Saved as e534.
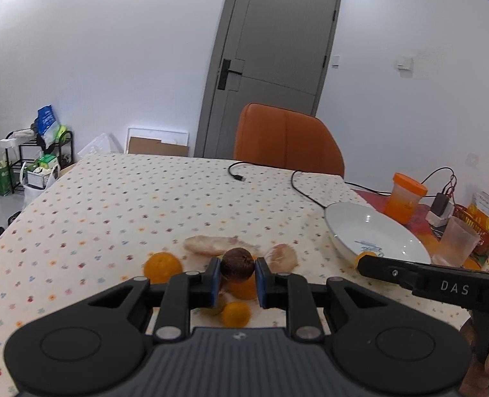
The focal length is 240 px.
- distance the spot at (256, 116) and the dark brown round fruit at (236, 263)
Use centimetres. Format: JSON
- {"result_cm": 62.9}
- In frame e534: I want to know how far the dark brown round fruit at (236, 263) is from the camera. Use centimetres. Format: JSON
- {"result_cm": 13.7}
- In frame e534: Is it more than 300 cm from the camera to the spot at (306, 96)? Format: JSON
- {"result": false}
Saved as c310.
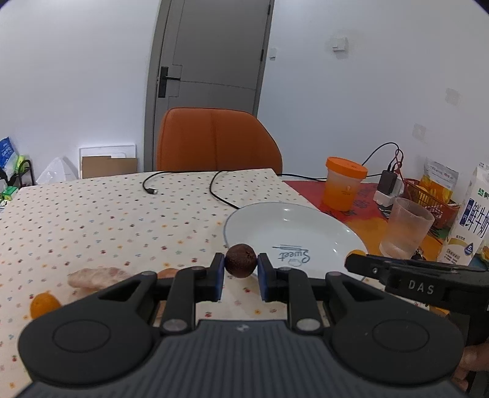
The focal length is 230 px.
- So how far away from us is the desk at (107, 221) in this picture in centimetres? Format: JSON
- {"result_cm": 32.6}
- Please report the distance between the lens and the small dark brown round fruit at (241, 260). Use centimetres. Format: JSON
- {"result_cm": 13.8}
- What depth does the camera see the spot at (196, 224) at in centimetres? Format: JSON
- {"result_cm": 35.9}
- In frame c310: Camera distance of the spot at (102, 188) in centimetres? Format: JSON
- {"result_cm": 42.3}
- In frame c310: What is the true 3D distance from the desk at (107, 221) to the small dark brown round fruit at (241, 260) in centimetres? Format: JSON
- {"result_cm": 29.0}
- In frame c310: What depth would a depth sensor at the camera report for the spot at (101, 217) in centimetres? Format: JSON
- {"result_cm": 33.1}
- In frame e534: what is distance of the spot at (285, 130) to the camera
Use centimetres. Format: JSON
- {"result_cm": 79.3}
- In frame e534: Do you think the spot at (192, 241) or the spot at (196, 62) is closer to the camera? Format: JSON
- {"result": "spot at (192, 241)"}
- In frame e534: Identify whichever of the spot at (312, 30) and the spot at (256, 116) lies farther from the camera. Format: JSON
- {"result": "spot at (312, 30)"}
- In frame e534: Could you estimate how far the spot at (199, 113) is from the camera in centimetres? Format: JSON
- {"result_cm": 164.0}
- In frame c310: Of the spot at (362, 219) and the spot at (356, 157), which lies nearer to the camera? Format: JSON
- {"result": "spot at (362, 219)"}
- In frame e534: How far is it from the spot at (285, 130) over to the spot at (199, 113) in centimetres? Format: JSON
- {"result_cm": 103.8}
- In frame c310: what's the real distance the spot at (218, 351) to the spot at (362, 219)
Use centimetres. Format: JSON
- {"result_cm": 51.3}
